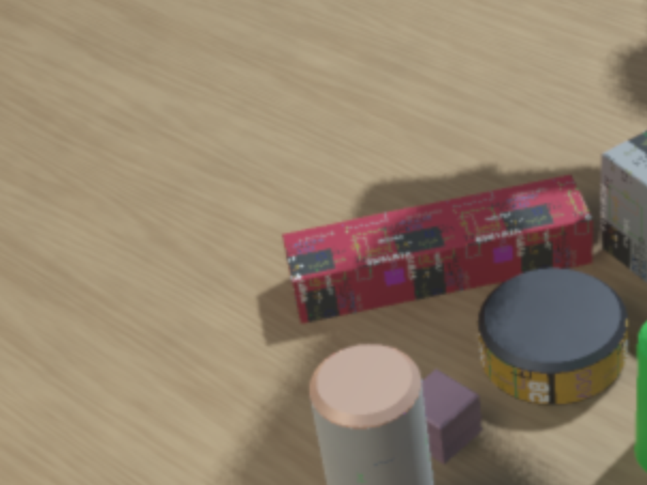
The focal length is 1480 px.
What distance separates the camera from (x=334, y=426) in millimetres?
684

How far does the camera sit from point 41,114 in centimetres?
112.9

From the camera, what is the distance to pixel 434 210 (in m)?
0.929

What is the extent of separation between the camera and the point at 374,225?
925 mm

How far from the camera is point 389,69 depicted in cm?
111.4

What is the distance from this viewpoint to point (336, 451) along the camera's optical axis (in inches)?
27.47

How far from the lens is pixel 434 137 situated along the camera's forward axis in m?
1.045

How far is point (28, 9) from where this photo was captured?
1245 millimetres

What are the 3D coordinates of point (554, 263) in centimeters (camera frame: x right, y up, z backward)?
(14.3, -1.3, -92.3)

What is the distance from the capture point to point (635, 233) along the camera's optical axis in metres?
0.896
